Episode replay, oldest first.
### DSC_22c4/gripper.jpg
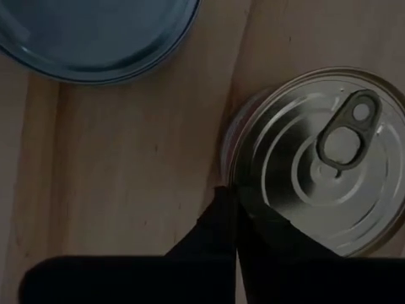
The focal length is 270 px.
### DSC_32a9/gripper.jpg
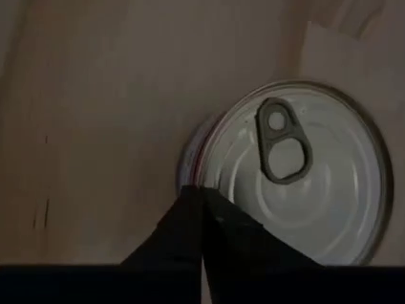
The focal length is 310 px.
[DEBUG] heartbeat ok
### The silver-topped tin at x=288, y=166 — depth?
131 mm

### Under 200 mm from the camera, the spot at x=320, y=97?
Yes

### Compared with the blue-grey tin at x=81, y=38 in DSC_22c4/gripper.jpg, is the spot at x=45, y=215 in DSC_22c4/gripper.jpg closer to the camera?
No

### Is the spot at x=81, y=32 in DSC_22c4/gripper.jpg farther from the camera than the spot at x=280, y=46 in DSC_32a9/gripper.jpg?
No

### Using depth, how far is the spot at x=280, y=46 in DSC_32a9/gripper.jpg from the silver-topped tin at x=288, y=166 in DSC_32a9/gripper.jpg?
66 mm

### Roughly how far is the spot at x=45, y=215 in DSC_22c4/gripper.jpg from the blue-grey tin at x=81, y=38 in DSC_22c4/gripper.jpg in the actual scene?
90 mm

